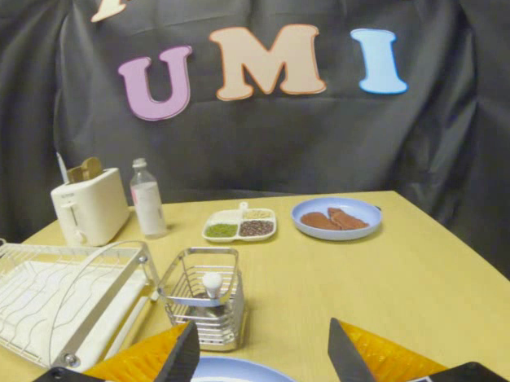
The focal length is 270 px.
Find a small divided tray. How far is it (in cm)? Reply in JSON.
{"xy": [239, 215], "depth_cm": 64.6}
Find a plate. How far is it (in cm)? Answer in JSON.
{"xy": [365, 211], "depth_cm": 59.1}
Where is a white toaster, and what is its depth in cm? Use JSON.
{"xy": [90, 205], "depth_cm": 50.5}
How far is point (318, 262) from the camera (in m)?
0.454
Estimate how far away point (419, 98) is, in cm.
71.2
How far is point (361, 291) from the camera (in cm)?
37.3
